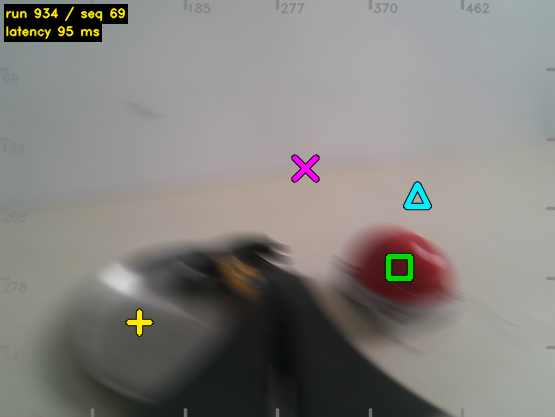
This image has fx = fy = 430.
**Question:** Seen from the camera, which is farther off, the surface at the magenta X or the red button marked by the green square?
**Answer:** the surface at the magenta X

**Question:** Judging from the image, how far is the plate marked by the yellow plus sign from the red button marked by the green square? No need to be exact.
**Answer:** 0.24 meters

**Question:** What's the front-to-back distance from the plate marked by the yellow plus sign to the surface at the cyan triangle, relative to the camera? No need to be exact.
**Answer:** 0.29 meters

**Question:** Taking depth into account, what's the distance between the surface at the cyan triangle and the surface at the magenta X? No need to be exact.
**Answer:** 0.19 meters

